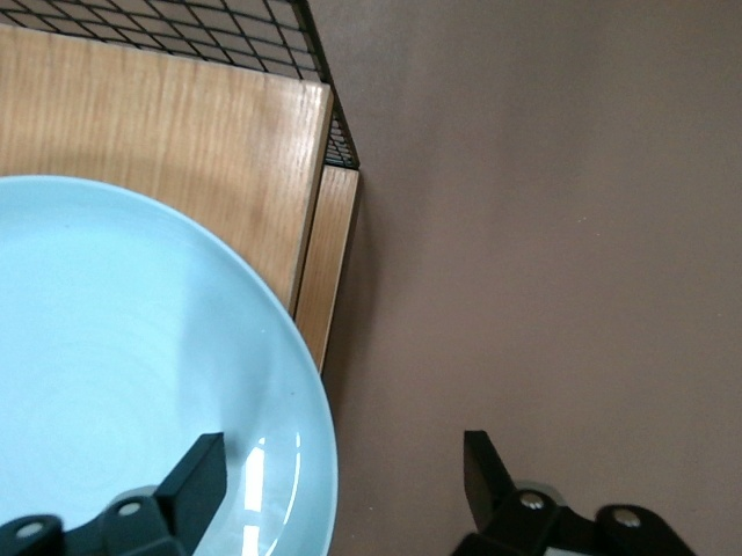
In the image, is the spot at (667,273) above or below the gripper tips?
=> The spot at (667,273) appears above the gripper tips in the image.
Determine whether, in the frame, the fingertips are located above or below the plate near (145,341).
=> The fingertips appear below the plate near (145,341) in the frame.
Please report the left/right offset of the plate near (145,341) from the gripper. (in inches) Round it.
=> 3 inches to the left, roughly.
